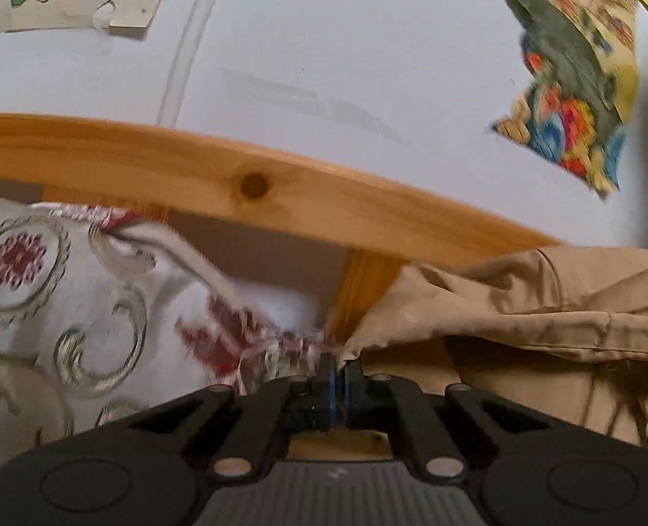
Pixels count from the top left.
[INFO] the white wall seen at (336, 35) → the wooden bed rail seen at (247, 179) length: 17.0 centimeters
[INFO] Distance (the point at (276, 93), the point at (311, 3)): 9.9 centimeters
[INFO] the white embroidered pillow seen at (42, 298) vs the white wall seen at (336, 35) closest: The white embroidered pillow
[INFO] distance camera to the wooden bed rail seen at (247, 179): 25.5 centimeters
[INFO] Euclidean the white embroidered pillow seen at (42, 298)–the point at (413, 60): 36.0 centimeters
[INFO] lens-to-point at (311, 3) distance: 27.8 centimeters
